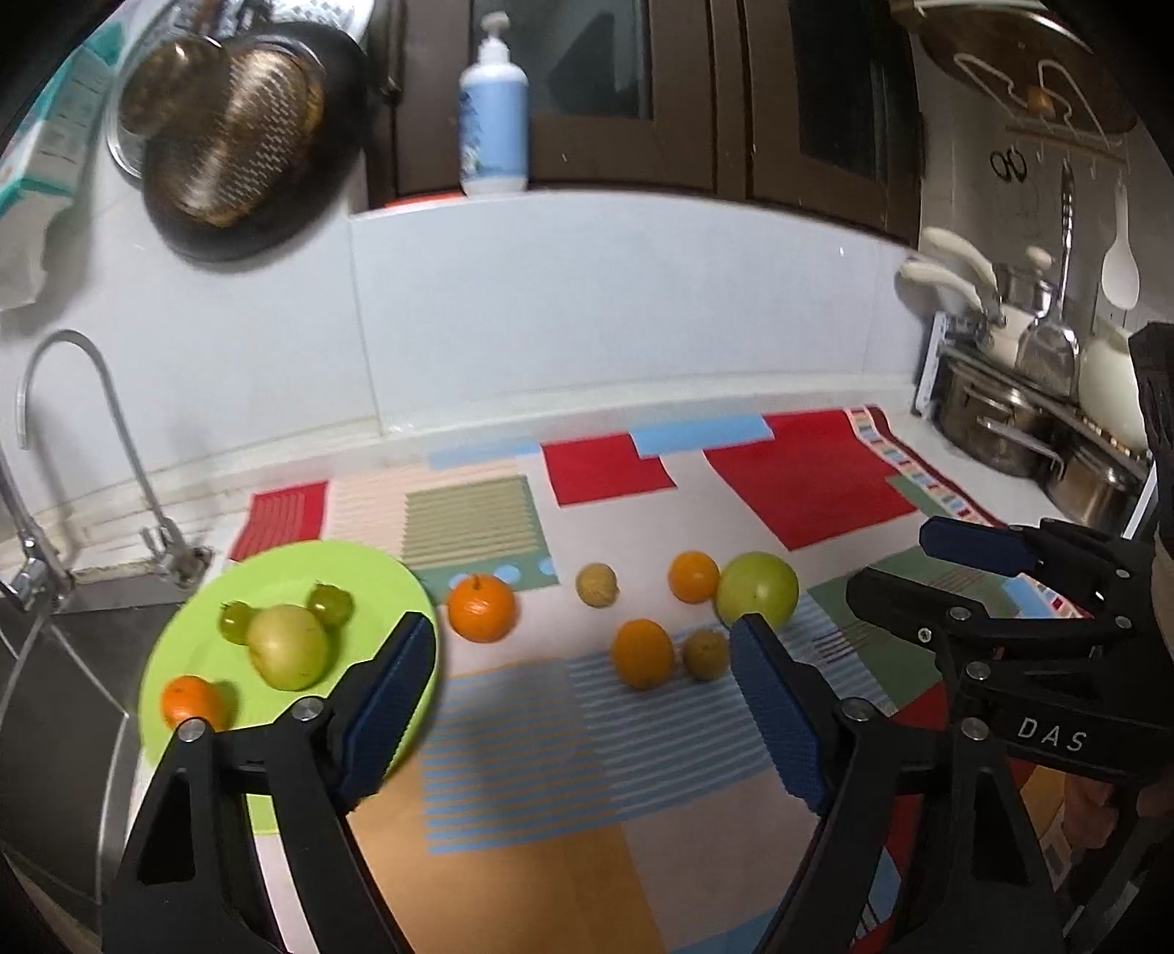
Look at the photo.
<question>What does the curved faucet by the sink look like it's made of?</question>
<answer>Shiny metal</answer>
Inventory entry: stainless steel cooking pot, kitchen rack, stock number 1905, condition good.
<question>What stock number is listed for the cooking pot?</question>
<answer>The cooking pot's stock number is 1905.</answer>
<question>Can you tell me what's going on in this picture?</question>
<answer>Black gripper jaws reach over a kitchen counter with a colourful patchwork-patterned cloth, where various round fruits sit on the cloth and on a bright green plate beside a sink.</answer>
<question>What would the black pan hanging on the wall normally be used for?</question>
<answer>It is normally used for frying or cooking food on a stove.</answer>
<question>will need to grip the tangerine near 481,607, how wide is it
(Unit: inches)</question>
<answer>1.6 inches</answer>
